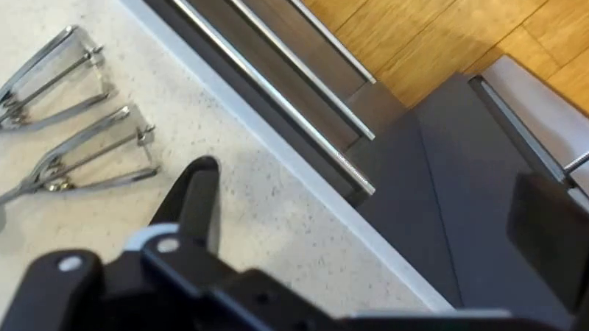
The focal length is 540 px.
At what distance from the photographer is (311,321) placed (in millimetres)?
89

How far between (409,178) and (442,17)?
62.2cm

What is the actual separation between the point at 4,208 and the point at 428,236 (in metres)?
0.43

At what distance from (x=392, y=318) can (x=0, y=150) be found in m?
0.45

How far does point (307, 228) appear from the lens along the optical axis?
0.44 meters

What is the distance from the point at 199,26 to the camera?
16.86 inches

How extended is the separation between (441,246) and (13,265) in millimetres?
446

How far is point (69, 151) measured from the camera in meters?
0.44

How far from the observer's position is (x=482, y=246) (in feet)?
1.97

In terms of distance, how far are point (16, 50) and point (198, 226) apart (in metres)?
0.35

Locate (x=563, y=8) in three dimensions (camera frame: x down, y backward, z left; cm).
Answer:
(-33.6, -117.4, -57.1)

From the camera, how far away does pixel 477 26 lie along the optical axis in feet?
3.97

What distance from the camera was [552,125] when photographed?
30.31 inches

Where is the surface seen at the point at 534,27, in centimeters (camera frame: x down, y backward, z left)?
(-30.1, -119.4, -51.9)

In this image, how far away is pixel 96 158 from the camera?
442 mm

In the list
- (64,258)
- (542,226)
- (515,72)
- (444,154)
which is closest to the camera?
(64,258)

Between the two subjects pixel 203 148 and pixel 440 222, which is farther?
pixel 440 222

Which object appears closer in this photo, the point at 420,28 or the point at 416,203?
the point at 416,203

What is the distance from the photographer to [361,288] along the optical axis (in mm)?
458

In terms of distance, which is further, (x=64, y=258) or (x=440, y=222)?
(x=440, y=222)

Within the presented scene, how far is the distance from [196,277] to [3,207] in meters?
0.45

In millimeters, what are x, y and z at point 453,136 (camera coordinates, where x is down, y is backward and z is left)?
(-49, -914, -262)

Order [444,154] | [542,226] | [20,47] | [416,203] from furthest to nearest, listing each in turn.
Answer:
1. [444,154]
2. [416,203]
3. [20,47]
4. [542,226]
